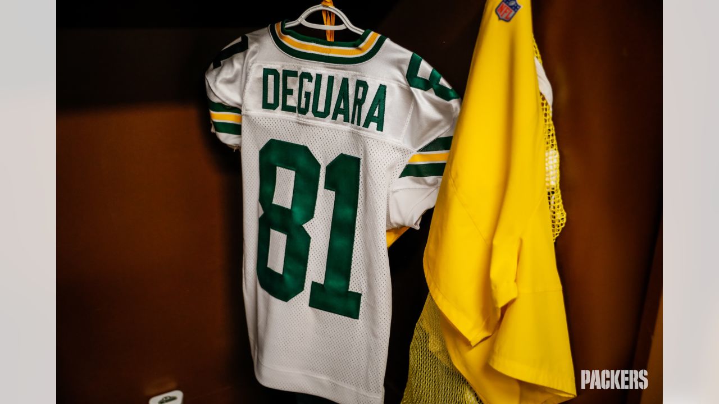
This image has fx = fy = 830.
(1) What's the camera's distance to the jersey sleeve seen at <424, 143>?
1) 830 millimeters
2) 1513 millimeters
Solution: 2
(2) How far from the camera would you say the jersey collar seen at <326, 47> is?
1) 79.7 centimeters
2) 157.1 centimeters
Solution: 2
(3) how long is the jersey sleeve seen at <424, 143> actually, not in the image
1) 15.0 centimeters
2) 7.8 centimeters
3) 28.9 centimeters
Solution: 3
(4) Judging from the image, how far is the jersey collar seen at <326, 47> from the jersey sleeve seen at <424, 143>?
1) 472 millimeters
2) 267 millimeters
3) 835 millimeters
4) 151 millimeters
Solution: 2
